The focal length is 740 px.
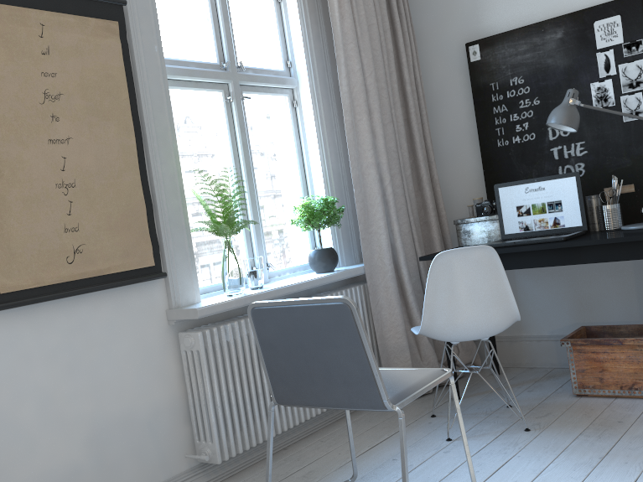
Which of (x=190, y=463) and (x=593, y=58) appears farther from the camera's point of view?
(x=593, y=58)

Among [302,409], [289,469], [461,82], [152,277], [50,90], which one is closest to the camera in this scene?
[50,90]

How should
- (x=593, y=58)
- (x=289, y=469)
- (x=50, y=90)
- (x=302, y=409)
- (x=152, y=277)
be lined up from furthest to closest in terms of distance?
(x=593, y=58)
(x=302, y=409)
(x=289, y=469)
(x=152, y=277)
(x=50, y=90)

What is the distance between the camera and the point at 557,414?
342 centimetres

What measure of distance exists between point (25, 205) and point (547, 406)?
8.20ft

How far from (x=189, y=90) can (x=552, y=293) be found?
232cm

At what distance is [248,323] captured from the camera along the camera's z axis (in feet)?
10.5

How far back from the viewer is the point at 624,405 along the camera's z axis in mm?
3419

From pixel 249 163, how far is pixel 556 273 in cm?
186

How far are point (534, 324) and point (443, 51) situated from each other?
1.70 m

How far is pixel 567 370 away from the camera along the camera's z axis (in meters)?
4.20

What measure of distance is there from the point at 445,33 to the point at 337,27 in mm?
916

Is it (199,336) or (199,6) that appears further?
(199,6)

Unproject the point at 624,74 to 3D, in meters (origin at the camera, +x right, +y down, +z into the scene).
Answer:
(1.54, -0.85, 3.88)

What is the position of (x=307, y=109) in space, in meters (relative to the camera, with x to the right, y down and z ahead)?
(-0.08, -0.71, 4.02)

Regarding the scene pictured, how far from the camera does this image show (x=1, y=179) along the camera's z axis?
8.02 feet

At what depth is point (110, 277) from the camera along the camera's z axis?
2.77 meters

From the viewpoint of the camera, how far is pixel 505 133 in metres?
4.28

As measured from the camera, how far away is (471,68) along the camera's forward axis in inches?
171

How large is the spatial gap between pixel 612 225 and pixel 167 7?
7.83 ft

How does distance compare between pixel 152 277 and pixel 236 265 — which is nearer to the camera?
pixel 152 277

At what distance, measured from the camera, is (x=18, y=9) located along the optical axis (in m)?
2.55

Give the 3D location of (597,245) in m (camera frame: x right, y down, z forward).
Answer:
(1.23, 0.02, 3.40)
